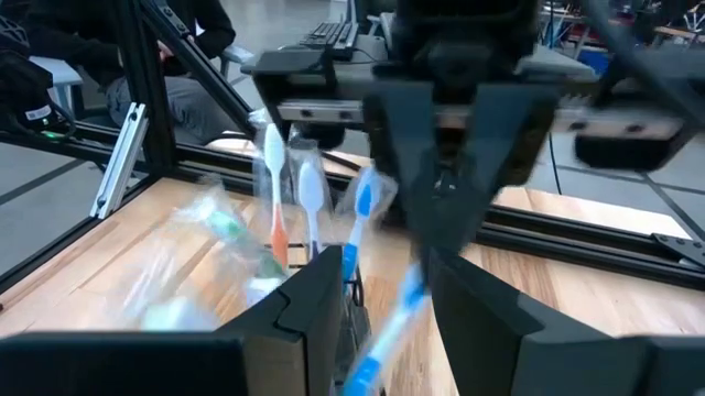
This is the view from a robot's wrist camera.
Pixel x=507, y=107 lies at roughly 5.1 inches from the camera.
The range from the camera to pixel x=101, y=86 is 46.6 inches.
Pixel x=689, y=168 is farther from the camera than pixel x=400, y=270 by 97.6 inches.
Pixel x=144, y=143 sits 19.0 inches from the camera.
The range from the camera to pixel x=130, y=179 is 19.3 inches.
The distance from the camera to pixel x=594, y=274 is 17.1 inches.
